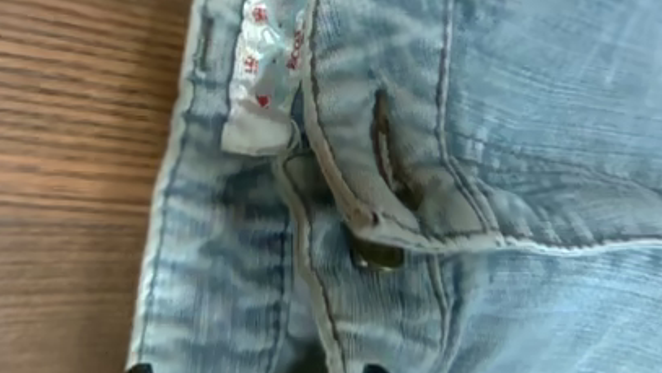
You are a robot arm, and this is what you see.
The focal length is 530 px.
Operator: i need the depth for the surface at x=490, y=90
Robot: Looks like 14.6cm.
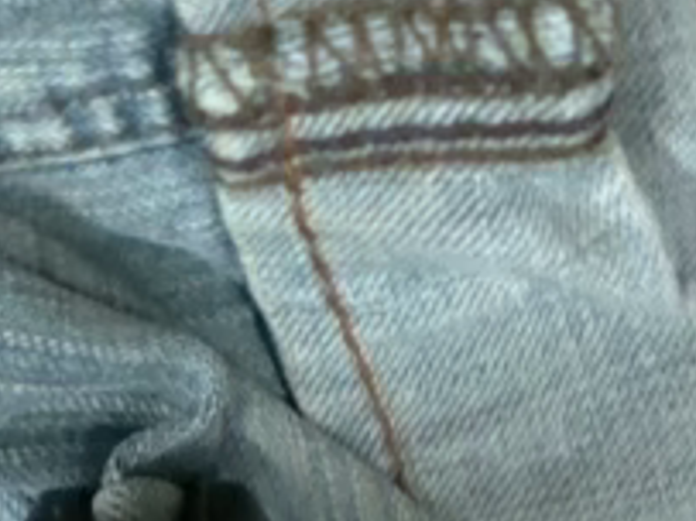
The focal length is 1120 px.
Operator: i need the depth for the cuffed hem at x=433, y=63
Robot: Looks like 9.0cm.
